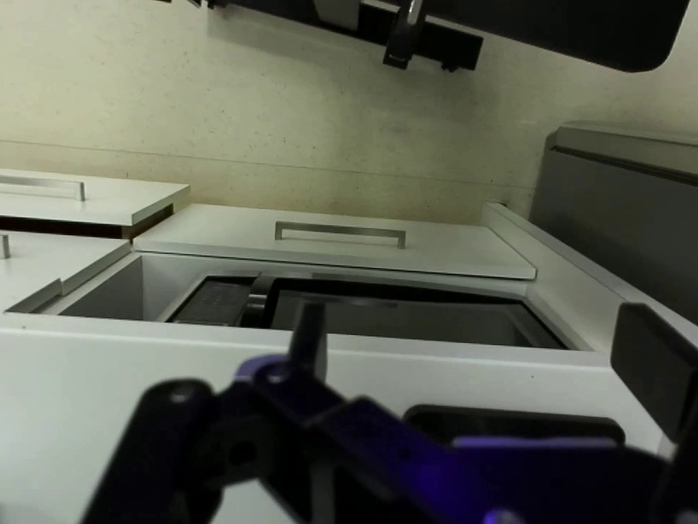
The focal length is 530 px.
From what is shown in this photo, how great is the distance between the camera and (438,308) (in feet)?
2.734

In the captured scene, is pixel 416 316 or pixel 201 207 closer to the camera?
pixel 416 316

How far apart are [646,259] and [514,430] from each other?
45.1 cm

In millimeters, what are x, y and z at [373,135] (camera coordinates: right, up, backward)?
(60, 308, -1296)

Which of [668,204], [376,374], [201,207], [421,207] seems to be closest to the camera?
[376,374]

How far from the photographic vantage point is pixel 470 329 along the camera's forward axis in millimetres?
755

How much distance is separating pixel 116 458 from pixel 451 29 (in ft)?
4.076

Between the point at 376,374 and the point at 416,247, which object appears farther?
the point at 416,247

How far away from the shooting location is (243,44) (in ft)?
4.038

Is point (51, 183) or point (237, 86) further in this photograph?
point (237, 86)

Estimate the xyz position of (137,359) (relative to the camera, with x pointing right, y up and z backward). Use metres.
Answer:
(-0.194, -0.090, -0.496)

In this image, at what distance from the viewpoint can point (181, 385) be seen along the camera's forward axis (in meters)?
0.109

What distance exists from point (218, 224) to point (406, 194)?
49.3 centimetres

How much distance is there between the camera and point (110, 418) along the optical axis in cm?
51.4

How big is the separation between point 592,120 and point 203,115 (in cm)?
94.1

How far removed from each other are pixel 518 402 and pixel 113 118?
115.2cm

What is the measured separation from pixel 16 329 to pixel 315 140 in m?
0.909

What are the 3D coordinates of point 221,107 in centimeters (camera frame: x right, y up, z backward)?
(-30.0, 36.5, -127.3)

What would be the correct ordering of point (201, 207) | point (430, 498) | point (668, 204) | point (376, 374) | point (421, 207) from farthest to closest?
point (421, 207) → point (201, 207) → point (668, 204) → point (376, 374) → point (430, 498)

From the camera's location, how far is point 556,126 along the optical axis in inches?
50.98

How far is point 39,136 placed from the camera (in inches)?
50.67

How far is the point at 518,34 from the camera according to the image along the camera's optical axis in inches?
16.23

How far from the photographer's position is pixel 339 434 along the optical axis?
9.0cm
